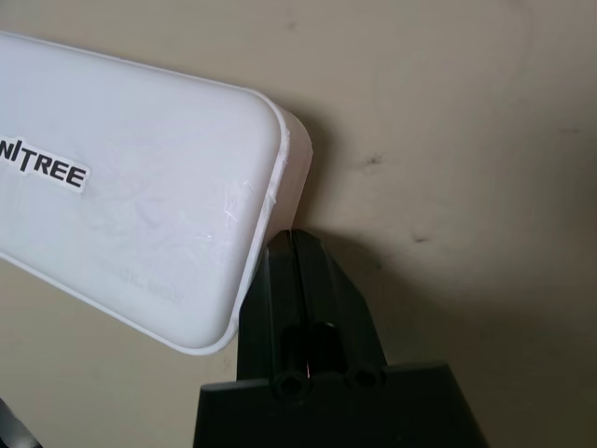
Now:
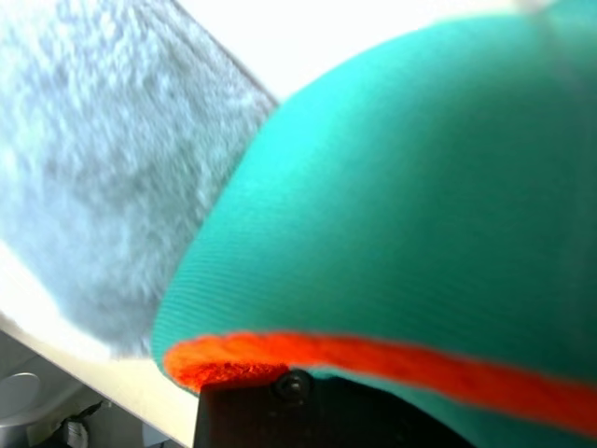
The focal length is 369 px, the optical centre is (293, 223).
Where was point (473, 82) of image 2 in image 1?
out of view
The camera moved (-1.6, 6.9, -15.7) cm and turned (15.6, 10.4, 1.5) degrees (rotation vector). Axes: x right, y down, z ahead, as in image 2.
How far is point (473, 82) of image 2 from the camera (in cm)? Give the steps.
In image 1: out of view, so can't triangulate
Depth ≈ 8.1 cm
